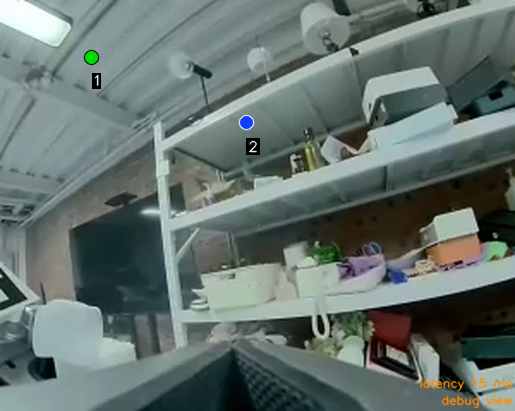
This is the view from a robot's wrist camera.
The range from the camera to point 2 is 1.15 metres.
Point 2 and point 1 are 1.46 metres apart.
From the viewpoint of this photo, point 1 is 1.58 metres away.
